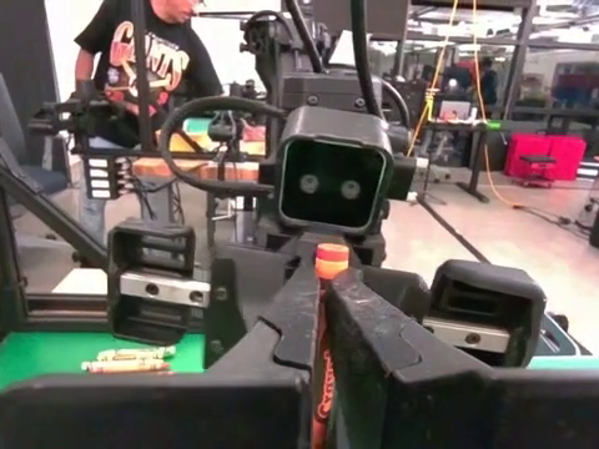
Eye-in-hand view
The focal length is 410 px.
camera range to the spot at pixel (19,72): 2.9 metres.
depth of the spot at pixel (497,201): 4.2 metres.
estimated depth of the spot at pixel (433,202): 4.1 metres.
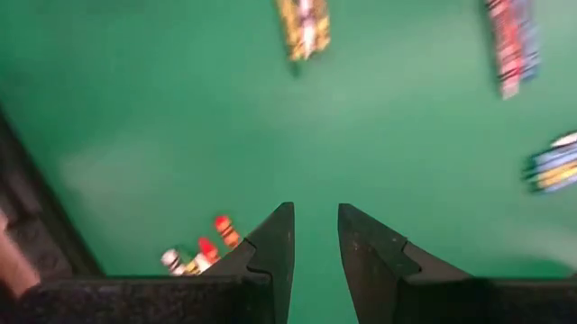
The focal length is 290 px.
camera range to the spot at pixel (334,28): 0.2 metres.
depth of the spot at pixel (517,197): 0.3 metres.
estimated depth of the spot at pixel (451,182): 0.3 metres.
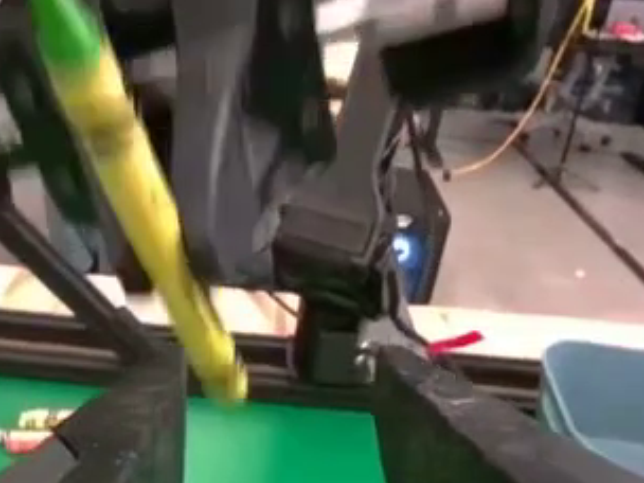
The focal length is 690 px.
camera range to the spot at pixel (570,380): 0.5 metres.
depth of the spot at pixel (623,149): 4.7 metres.
